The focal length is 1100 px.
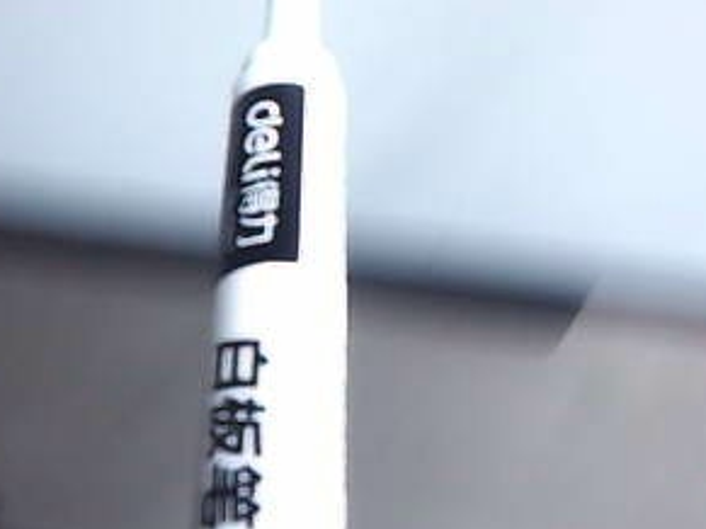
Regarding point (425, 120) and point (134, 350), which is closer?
point (425, 120)

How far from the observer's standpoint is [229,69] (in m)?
0.516

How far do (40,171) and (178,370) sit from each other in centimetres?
108.7

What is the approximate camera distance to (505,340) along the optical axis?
1.623 metres

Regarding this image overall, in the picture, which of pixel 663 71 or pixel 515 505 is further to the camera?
pixel 515 505

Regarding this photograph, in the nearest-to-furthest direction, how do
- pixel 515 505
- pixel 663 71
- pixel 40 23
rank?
pixel 663 71 < pixel 40 23 < pixel 515 505

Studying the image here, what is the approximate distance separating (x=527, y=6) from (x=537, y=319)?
148 millimetres

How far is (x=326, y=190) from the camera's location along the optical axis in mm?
115

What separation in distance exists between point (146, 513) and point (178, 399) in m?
0.221

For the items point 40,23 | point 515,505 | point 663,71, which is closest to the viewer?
point 663,71

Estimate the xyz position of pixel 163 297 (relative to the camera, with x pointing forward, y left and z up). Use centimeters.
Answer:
(184.7, 31.6, -5.5)

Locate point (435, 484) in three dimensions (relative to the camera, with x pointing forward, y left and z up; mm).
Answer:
(1405, -105, -280)

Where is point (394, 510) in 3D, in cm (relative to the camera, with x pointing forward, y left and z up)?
(137.6, -5.2, -30.8)

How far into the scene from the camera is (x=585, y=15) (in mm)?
427

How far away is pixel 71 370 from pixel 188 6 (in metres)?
1.295

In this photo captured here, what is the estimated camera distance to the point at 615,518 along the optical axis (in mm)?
1309

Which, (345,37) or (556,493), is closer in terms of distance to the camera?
(345,37)

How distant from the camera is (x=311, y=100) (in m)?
0.121

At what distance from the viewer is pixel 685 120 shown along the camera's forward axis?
0.434 meters

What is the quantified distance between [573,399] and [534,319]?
1020 millimetres

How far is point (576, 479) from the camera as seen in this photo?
4.500 ft

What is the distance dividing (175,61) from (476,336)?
1.163 metres

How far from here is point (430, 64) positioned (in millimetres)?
468
